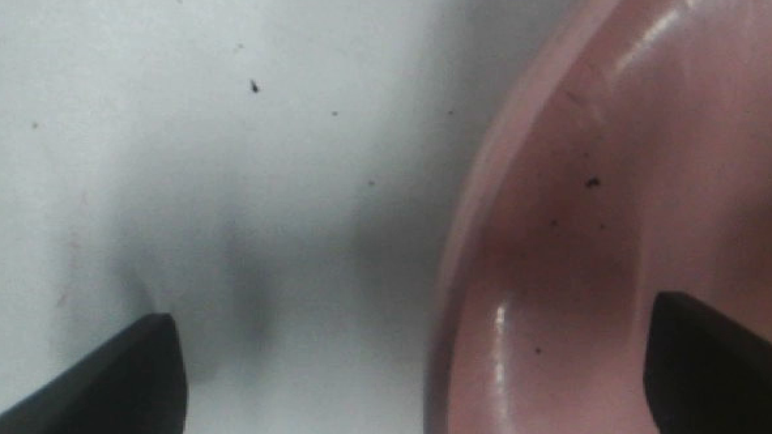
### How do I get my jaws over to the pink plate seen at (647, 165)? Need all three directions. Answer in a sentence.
The end effector reaches the pink plate with its fingertips after moving 46 mm to the right, 31 mm up and 13 mm forward.

